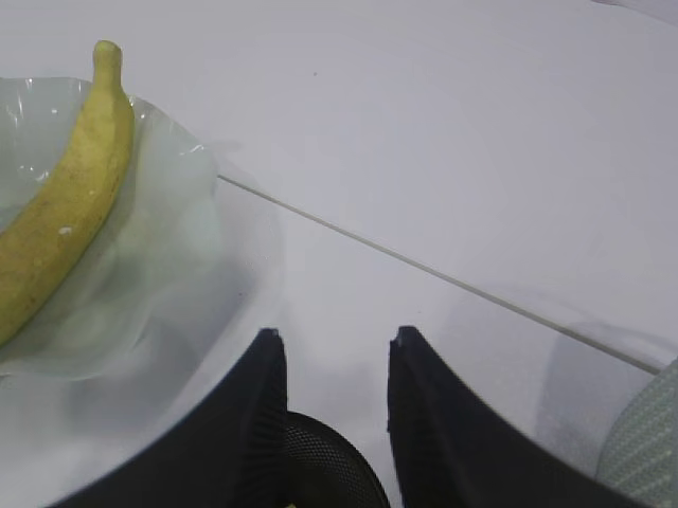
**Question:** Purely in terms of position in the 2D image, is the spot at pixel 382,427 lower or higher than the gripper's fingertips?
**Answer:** Lower

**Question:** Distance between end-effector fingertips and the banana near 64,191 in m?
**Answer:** Roughly 0.258 m

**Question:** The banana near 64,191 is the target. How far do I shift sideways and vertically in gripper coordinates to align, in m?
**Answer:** 0.159 m left and 0.033 m down

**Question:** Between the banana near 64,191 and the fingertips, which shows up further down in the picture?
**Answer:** The fingertips

